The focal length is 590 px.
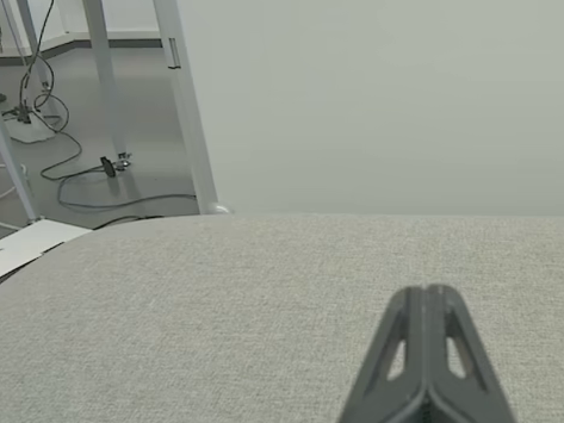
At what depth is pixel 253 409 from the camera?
0.958 ft

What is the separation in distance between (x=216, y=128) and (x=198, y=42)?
10.4 centimetres

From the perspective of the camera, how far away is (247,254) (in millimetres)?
441

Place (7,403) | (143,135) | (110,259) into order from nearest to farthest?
(7,403) → (110,259) → (143,135)

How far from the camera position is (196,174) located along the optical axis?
82.0 cm

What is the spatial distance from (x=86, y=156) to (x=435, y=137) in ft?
4.665

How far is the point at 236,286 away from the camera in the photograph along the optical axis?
39.9 cm

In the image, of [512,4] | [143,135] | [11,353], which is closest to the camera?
[11,353]

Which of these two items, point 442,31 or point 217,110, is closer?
point 442,31

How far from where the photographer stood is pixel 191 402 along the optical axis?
0.305m

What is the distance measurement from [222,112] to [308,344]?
48.2cm

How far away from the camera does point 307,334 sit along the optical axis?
33.7cm

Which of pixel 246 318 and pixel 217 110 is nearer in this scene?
pixel 246 318

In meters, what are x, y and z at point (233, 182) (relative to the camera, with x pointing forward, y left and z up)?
(0.808, 0.061, 0.037)

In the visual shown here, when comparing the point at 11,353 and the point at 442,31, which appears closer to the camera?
the point at 11,353

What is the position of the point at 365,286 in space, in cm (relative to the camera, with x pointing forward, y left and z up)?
(37.2, -5.4, -4.8)

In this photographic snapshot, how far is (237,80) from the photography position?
732 mm

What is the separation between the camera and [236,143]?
776 millimetres

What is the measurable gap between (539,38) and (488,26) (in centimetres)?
5.6

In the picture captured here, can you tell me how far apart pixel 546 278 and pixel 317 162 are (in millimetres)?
427

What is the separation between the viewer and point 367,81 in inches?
26.67

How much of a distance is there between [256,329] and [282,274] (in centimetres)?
6.2

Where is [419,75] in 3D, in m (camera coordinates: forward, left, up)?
(0.652, -0.154, 0.153)
